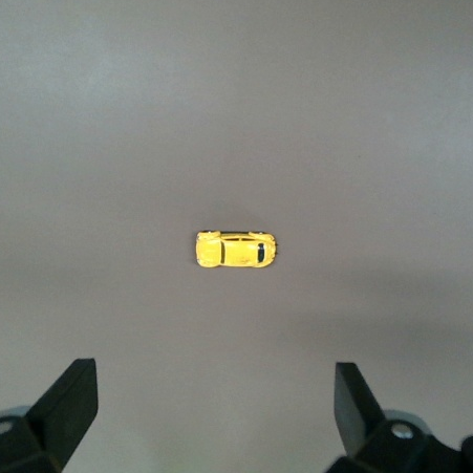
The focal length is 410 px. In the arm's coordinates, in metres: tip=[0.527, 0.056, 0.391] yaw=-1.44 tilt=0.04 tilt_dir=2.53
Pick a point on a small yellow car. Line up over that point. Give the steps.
Small yellow car: at (218, 248)
Spot straight below the gripper: (242, 225)
Gap right in the picture ≈ -0.029 m
Gap up in the picture ≈ -0.024 m
Picture right, in the arm's axes = (cos(yaw), sin(yaw)) = (cos(-1.44), sin(-1.44)) = (0.130, -0.991)
Picture up, in the arm's axes = (-sin(yaw), cos(yaw)) = (0.991, 0.130)
Move = gap right × picture right + gap up × picture up = -0.029 × (0.130, -0.991) + (-0.024) × (0.991, 0.130) = (-0.028, 0.026) m
New position = tip + move = (0.527, 0.056) + (-0.028, 0.026) = (0.499, 0.082) m
Distance to move = √((-0.028)² + 0.026²) = 0.038 m
Already lined up (within 0.02 m)? 0.038 ≥ 0.02, so no
